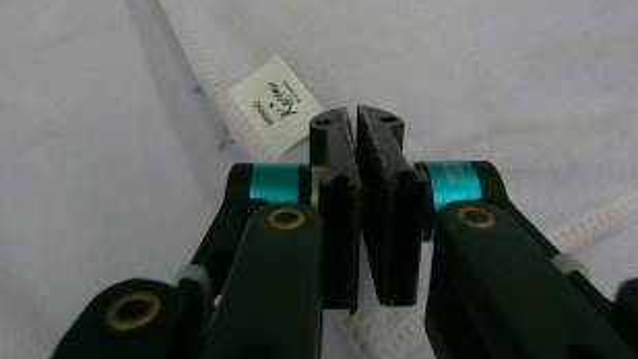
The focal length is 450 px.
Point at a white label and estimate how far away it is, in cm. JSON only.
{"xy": [277, 102], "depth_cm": 15.4}
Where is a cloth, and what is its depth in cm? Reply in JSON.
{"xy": [517, 11], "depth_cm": 16.6}
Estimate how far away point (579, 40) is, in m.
0.157
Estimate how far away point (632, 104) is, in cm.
14.2
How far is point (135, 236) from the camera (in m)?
0.134
